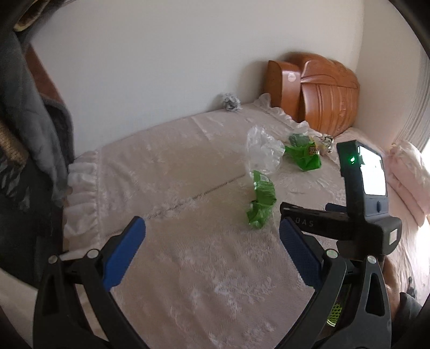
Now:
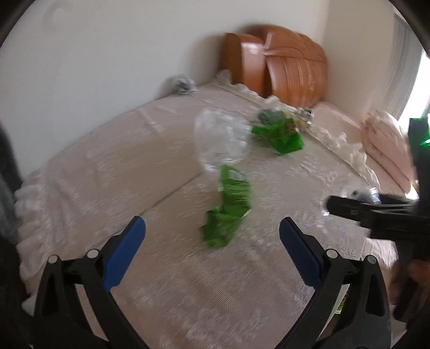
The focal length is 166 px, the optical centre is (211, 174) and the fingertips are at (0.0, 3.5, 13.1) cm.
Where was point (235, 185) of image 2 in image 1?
[264, 185]
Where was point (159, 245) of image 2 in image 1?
[205, 220]
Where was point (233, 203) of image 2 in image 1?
[263, 196]
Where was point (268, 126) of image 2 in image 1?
[296, 148]
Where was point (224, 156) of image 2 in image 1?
[261, 167]
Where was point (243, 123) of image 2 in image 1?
[277, 142]
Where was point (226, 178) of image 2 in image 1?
[259, 180]
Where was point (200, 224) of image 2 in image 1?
[239, 210]
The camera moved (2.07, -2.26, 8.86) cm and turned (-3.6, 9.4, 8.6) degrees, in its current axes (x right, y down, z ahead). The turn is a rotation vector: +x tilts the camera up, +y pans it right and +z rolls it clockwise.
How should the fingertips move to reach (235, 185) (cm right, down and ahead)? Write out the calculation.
In image 1: (264, 185)
Lens distortion: small
Without the rotation = (264, 185) rotated by (3.6, -9.4, -8.6) degrees = (236, 169)
Shift in y = 169 - 185 = -16 px
Pixels from centre = 169 - 174 = -5 px
Depth = (focal length * move down - pixels from centre * move ahead) / shift = (166 * (-2.26) - (-5) * 8.86) / (-16) = (-375.16 - (-44.3)) / (-16) = -330.86 / (-16) = 20.7 cm
Right of the camera = (x - centre x) * depth / focal length = (235 - 211) * 20.7 / 166 = 3.0 cm
Down from the camera = (y - centre y) * depth / focal length = (185 - 174) * 20.7 / 166 = 1.4 cm
From the fingertips = (right, down, depth) - fingertips = (3.0, 1.4, 20.7) - (0.0, 3.5, 13.1) = (3.0, -2.1, 7.6) cm
Is that point where the fingertips would close? no
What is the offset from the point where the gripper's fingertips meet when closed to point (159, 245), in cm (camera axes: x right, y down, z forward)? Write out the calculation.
In image 1: (205, 220)
Lens distortion: too large to triangulate
Depth by eye: about 18.2 cm
Right of the camera: about -6.4 cm
Down from the camera: about 8.6 cm
From the fingertips = (right, down, depth) - fingertips = (-6.4, 8.6, 18.2) - (0.0, 3.5, 13.1) = (-6.4, 5.1, 5.1) cm
Is that point where the fingertips would close? no
